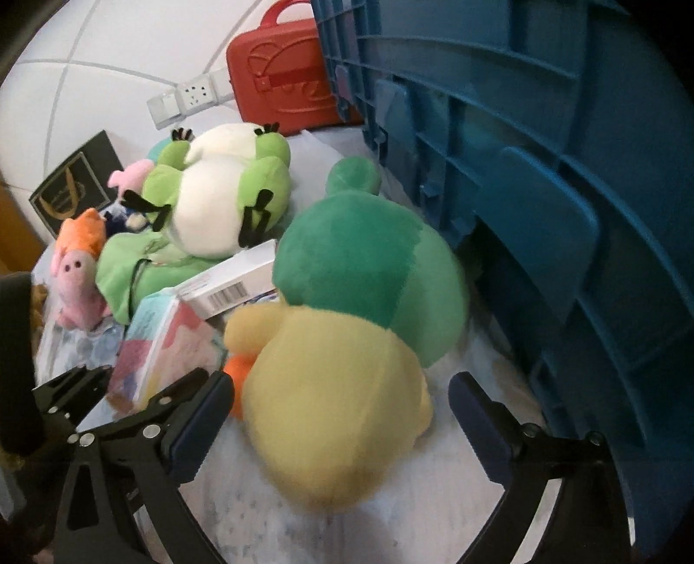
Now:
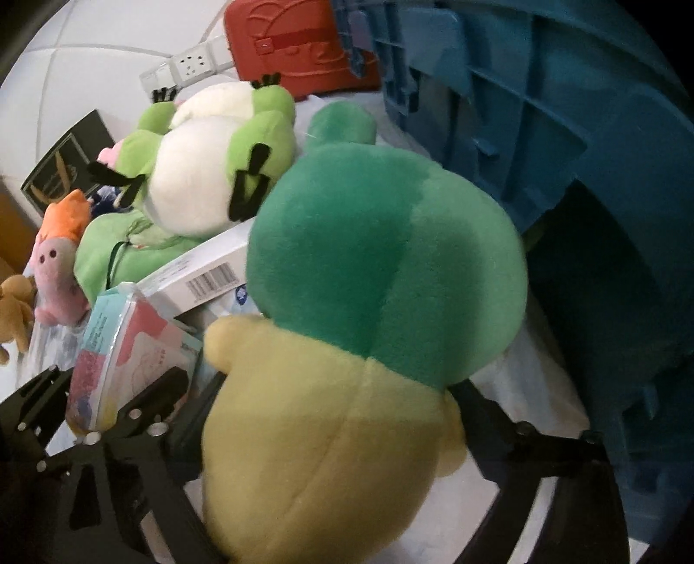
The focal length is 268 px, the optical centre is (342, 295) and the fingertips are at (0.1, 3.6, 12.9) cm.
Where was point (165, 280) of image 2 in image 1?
[188, 291]
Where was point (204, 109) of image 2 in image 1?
[213, 148]
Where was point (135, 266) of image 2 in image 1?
[156, 279]
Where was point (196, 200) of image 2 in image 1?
[212, 228]
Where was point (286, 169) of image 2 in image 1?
[286, 206]
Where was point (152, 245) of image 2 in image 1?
[169, 263]
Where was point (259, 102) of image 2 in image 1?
[261, 147]
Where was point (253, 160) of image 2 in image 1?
[259, 200]
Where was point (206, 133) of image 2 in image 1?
[219, 174]
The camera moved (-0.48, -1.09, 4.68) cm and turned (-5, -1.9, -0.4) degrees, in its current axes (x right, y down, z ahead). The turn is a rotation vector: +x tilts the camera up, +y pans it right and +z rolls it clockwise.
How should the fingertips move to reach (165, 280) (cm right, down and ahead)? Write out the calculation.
In image 1: (188, 291)
Lens distortion: too large to triangulate
Depth by eye ≈ 13.4 cm
Right of the camera ≈ -10.5 cm
Down from the camera ≈ -0.9 cm
From the fingertips = (right, down, depth) − fingertips = (-10.5, -0.9, 13.4) − (0.1, 3.6, 12.9) = (-10.6, -4.5, 0.5) cm
Between the fingers? no
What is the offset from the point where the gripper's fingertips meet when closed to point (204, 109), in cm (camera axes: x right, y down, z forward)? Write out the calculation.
In image 1: (213, 148)
Lens distortion: too large to triangulate
Depth by eye ≈ 16.1 cm
Right of the camera ≈ -11.5 cm
Down from the camera ≈ -15.5 cm
From the fingertips = (right, down, depth) − fingertips = (-11.5, -15.5, 16.1) − (0.1, 3.6, 12.9) = (-11.6, -19.1, 3.2) cm
Between the fingers? no
